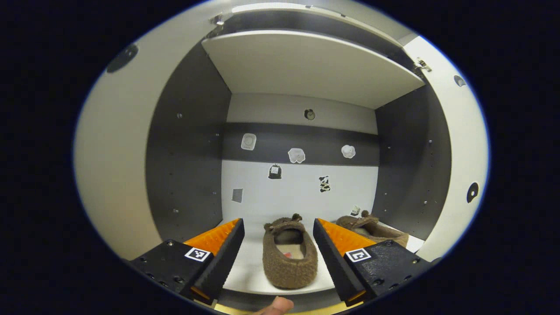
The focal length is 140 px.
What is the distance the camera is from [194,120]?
0.699 feet

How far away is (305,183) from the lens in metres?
0.384

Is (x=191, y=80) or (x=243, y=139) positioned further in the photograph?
(x=243, y=139)

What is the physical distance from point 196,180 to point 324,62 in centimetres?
38.3

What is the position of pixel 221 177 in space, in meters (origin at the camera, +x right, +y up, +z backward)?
(-0.166, -0.057, -0.371)

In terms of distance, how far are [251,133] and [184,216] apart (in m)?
0.289

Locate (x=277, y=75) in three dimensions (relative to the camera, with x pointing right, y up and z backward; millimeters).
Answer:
(-6, 236, -284)

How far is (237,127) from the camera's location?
14.81 inches

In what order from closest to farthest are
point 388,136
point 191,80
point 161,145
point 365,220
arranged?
point 161,145 → point 191,80 → point 365,220 → point 388,136

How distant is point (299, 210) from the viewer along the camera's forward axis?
0.381 meters

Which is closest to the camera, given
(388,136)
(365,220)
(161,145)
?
(161,145)

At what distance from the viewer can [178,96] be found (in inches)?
5.77

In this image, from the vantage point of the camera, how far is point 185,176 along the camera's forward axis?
0.201 metres

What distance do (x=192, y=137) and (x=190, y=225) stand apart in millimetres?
188

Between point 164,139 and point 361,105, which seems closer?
point 164,139

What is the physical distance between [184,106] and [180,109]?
15 millimetres

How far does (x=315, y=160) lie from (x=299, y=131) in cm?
10.4

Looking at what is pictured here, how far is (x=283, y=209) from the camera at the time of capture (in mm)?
381

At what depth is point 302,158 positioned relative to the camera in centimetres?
38.4

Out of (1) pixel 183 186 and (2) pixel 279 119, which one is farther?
(2) pixel 279 119

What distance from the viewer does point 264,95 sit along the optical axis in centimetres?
38.2

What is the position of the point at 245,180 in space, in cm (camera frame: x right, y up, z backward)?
(-9.5, -6.6, -37.9)

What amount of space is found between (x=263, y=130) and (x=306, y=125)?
12.1 centimetres
